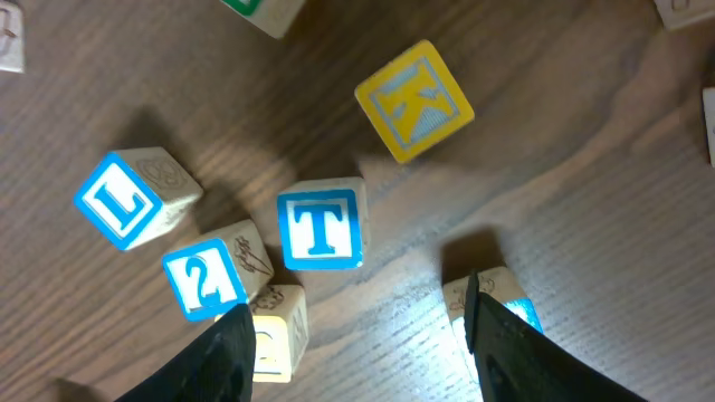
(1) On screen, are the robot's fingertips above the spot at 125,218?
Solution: no
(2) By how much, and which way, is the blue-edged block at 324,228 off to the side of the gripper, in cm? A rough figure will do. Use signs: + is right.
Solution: -1
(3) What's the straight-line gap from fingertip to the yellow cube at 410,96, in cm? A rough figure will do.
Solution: 8
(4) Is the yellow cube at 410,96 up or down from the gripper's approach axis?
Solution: up
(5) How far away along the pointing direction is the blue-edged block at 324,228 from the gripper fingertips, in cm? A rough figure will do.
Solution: 5
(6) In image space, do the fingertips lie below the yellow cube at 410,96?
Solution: yes
